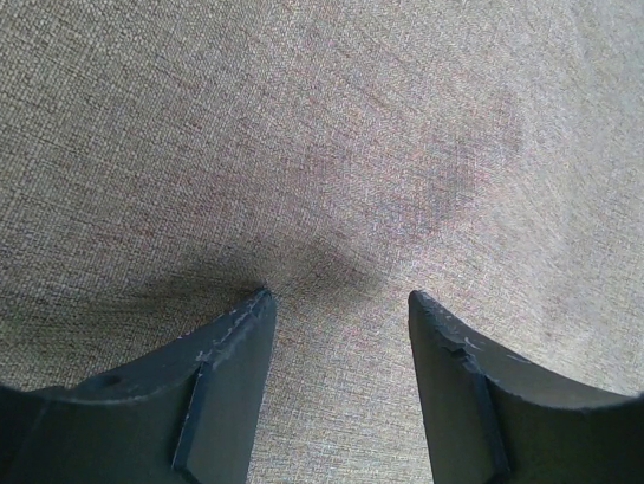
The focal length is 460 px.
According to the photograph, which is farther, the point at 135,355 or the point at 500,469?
the point at 135,355

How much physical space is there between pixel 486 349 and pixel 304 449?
0.096 m

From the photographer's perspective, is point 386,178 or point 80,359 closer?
point 80,359

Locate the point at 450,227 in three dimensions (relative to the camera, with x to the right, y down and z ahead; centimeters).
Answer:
(5.8, -0.6, 20.5)

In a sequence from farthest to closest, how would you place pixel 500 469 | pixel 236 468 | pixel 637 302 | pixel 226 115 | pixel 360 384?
pixel 637 302 → pixel 360 384 → pixel 226 115 → pixel 236 468 → pixel 500 469

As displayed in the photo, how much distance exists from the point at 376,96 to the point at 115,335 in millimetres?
125

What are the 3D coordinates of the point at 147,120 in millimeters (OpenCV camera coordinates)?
(-50, -35, 134)

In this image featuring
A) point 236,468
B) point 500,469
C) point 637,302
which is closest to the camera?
point 500,469

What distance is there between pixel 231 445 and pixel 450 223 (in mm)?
138

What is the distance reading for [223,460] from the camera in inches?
3.96

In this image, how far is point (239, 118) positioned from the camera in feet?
0.490

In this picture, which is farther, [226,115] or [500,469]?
[226,115]

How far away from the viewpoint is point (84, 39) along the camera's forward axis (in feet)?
0.411

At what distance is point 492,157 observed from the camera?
0.220 m

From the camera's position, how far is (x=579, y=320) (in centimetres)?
27.0

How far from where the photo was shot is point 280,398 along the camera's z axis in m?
0.160

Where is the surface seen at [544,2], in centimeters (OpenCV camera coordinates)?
(12.0, -12.9, 24.1)

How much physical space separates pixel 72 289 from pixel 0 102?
0.049 metres

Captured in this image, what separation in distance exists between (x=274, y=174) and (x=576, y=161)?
0.199 m

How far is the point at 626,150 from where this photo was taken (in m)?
0.300

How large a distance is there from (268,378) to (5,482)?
0.120m

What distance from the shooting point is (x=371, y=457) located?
0.183 meters

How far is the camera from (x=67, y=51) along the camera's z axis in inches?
4.85
